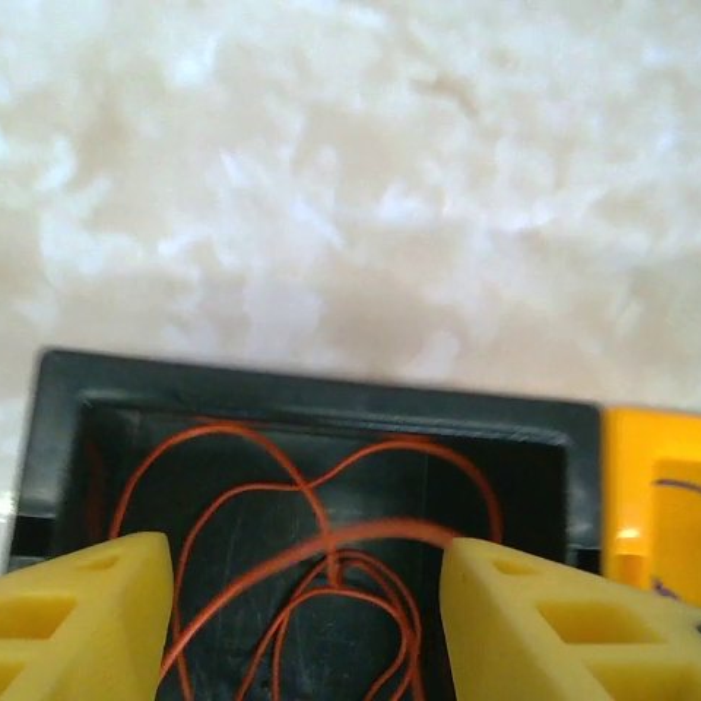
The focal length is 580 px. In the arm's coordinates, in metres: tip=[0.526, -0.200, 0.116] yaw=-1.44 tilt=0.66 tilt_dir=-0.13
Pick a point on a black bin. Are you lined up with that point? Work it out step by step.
Black bin: pixel (284, 399)
Spot straight below the gripper: (247, 514)
Offset right in the image ~ -0.002 m
Offset up in the image ~ 0.029 m
Image right, in the arm's axes = (cos(yaw), sin(yaw)) = (cos(-1.44), sin(-1.44)) = (0.130, -0.991)
Image up, in the arm's axes = (-sin(yaw), cos(yaw)) = (0.991, 0.130)
Move = offset right * image right + offset up * image up = -0.002 * (0.130, -0.991) + 0.029 * (0.991, 0.130) = (0.028, 0.006) m
New position = tip + move = (0.526, -0.200) + (0.028, 0.006) = (0.554, -0.194) m
Distance to move = sqrt(0.028**2 + 0.006**2) = 0.029 m
Lined up (within 0.02 m)? 0.029 >= 0.02, so no
